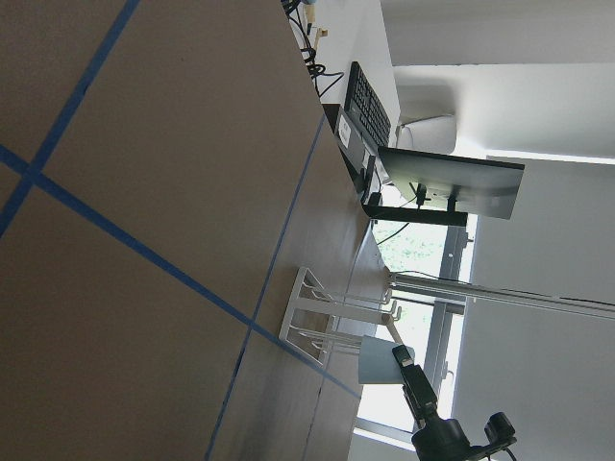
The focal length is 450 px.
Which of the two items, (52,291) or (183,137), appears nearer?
(52,291)

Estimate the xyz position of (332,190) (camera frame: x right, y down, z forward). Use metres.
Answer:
(0.048, -0.084, 0.884)

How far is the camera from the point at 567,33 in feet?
6.75

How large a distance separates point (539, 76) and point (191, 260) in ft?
7.13

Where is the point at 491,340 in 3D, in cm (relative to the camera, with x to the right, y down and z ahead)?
(95.9, 56.2, 233.5)

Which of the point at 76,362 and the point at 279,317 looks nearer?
the point at 76,362

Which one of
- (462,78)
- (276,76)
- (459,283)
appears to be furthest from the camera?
(462,78)

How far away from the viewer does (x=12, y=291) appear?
1.046 feet

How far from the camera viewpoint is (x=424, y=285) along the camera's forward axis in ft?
4.59

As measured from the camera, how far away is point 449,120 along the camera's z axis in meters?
2.38

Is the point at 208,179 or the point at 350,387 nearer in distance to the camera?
the point at 208,179

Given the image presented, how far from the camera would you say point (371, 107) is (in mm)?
1347

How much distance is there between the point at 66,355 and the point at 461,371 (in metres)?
2.29

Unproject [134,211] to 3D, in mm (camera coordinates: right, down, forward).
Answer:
(-162, -20, 417)

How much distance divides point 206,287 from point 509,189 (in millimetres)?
818

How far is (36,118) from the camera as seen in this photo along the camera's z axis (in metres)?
0.32

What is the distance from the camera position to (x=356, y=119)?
1239mm

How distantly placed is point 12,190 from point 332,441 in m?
1.00

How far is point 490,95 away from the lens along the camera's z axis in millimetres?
2320

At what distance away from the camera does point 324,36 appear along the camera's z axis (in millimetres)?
1006

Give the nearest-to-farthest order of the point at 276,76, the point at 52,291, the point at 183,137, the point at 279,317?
the point at 52,291
the point at 183,137
the point at 276,76
the point at 279,317

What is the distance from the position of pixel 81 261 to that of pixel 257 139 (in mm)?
300

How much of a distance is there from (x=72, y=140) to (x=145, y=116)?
0.08 metres
